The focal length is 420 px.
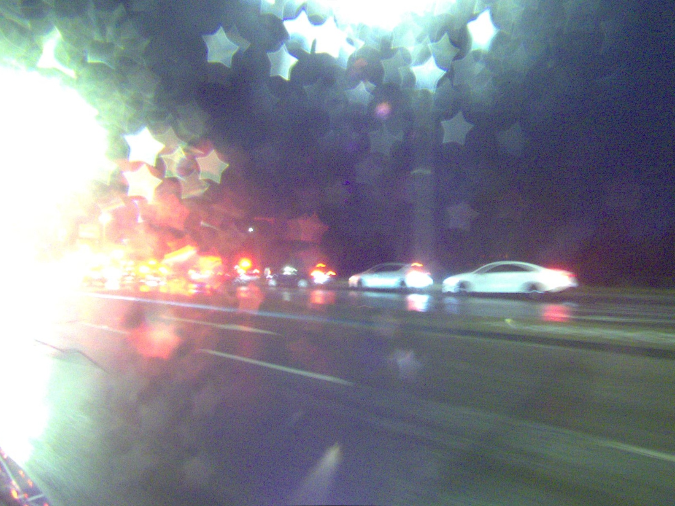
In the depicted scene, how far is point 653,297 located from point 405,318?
15.3 m

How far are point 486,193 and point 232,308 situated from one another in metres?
23.2

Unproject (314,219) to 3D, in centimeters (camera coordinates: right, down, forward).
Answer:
(-247, -361, 4624)

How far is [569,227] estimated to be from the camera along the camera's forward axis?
102ft

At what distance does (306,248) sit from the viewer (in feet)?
173

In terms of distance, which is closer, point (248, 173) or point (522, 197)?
point (522, 197)

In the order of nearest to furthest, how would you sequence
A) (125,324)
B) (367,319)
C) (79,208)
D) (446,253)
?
(367,319)
(125,324)
(446,253)
(79,208)

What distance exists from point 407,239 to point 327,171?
13578 millimetres

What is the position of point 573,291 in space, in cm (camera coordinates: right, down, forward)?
(857, 135, 1535)

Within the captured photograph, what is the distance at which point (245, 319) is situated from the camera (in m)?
10.9

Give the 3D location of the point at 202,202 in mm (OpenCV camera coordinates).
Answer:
(-14127, -5159, 43800)

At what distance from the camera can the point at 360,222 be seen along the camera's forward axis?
46545 mm

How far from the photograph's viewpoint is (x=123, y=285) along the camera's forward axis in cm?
3166

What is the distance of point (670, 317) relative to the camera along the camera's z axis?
31.3 feet

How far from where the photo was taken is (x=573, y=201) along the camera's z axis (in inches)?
1247

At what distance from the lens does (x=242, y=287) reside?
93.7ft

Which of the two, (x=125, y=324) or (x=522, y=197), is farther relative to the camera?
(x=522, y=197)

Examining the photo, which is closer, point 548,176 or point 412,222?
point 548,176

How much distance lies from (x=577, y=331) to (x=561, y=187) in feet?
87.9

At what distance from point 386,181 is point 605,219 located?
34019mm

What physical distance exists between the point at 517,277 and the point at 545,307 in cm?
142

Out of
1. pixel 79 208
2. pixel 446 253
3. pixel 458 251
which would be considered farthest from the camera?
pixel 79 208

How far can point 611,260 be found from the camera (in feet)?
131
